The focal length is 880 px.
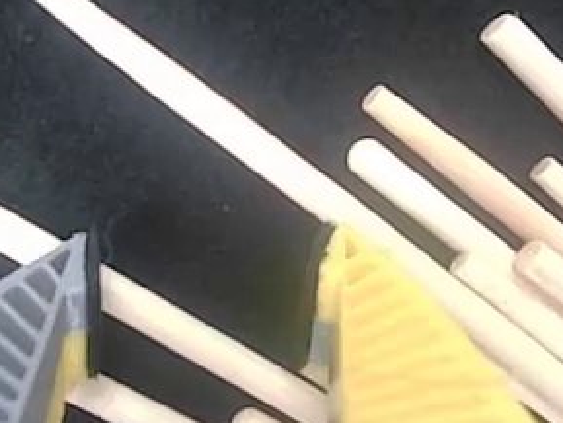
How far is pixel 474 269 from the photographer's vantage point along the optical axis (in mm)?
130

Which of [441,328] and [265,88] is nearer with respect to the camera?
[441,328]

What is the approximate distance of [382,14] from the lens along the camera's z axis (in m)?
0.130

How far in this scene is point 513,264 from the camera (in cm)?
13.1

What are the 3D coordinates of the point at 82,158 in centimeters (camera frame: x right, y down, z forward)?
(-2.9, -0.8, 12.7)

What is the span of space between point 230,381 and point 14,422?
48 millimetres

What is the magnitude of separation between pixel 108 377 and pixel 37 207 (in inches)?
1.08

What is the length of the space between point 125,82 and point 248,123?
0.062 ft

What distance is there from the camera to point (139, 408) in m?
0.133

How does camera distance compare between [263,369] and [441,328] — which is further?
[263,369]

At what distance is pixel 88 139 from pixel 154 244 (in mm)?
19

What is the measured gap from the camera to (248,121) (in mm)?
129

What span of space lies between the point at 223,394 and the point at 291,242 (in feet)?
0.083

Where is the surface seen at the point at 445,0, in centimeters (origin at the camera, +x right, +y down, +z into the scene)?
(2.4, -3.1, 13.1)

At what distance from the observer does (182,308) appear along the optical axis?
0.438 feet

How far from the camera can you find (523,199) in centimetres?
13.2

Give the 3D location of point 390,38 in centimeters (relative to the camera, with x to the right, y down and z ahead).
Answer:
(1.6, -2.6, 13.1)

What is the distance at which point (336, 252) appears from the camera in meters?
0.122

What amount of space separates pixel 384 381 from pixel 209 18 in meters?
0.057

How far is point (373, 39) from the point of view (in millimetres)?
131
